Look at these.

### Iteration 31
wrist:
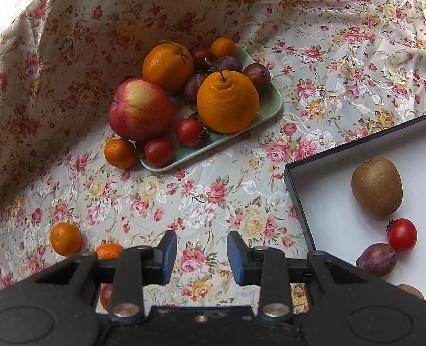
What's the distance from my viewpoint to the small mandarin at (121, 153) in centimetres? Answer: about 28.7 cm
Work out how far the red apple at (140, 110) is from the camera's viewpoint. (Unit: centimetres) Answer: about 25.8 cm
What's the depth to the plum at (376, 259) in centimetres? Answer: about 19.3 cm

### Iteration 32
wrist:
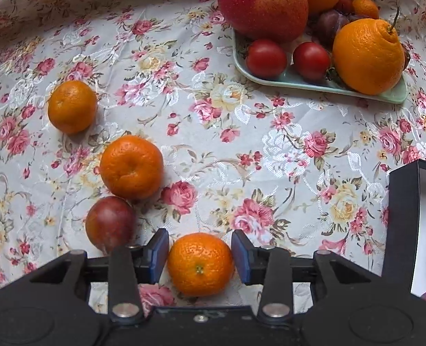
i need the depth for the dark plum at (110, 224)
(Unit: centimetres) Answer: about 14.5 cm
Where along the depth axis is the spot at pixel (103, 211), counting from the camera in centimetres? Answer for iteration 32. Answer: about 14.8 cm
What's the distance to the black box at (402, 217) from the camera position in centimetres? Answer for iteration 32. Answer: about 15.5 cm

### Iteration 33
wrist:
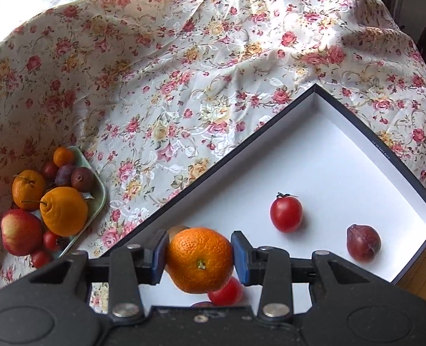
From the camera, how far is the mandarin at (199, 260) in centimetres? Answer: about 11.4 cm
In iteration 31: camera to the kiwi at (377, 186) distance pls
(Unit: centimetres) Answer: about 20.2 cm
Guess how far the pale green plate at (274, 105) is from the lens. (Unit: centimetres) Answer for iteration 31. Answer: about 29.9 cm
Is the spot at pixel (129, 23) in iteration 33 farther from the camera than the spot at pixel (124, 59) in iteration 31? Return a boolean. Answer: true
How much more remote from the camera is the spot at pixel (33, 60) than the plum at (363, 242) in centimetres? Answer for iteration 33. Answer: about 8.4 cm
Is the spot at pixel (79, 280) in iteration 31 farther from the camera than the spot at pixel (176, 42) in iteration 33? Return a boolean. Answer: false
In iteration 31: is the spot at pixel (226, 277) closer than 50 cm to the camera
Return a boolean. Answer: true
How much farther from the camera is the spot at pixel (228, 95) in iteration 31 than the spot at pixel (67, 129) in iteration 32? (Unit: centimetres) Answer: 7.2 cm
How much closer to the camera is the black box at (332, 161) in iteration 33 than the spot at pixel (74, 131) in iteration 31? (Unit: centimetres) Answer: 8.1 cm
